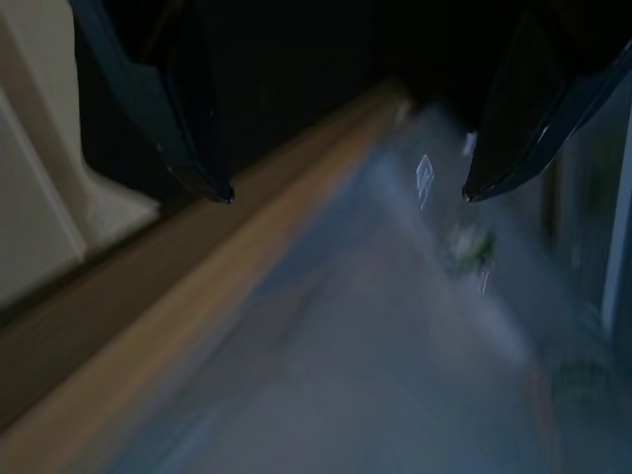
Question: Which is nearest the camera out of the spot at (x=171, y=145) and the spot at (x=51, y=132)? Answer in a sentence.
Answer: Of the spot at (x=171, y=145) and the spot at (x=51, y=132), the one in front from the camera's view is the spot at (x=171, y=145).

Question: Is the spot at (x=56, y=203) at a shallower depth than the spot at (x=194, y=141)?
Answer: no

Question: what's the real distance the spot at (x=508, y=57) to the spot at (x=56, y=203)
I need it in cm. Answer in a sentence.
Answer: The distance of the spot at (x=508, y=57) from the spot at (x=56, y=203) is about 99.5 centimeters.

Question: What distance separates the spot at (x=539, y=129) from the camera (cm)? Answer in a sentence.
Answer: The range from the camera to the spot at (x=539, y=129) is 7.6 centimeters.

